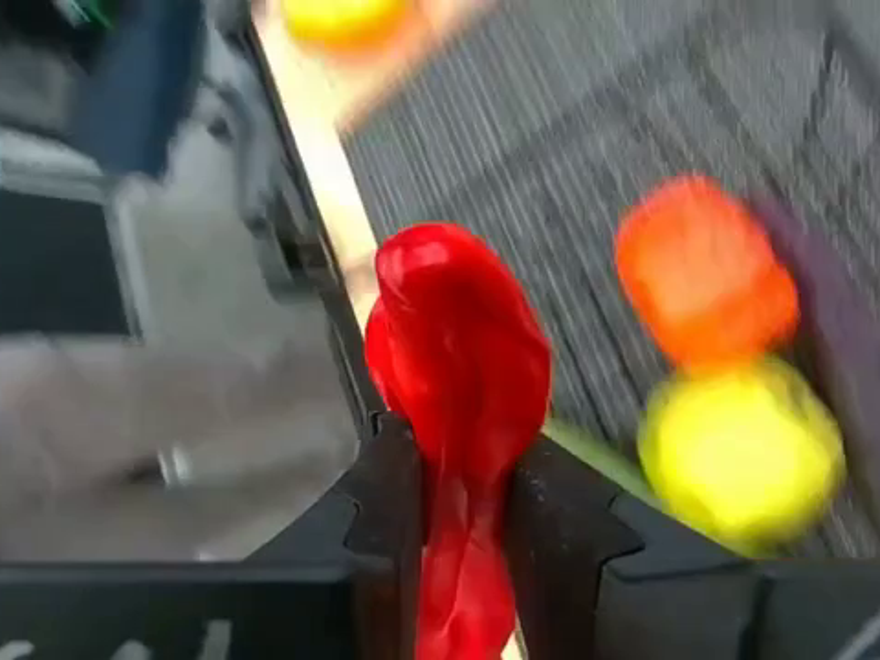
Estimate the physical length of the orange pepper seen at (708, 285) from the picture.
77 mm.
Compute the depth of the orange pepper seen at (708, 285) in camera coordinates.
226 mm.
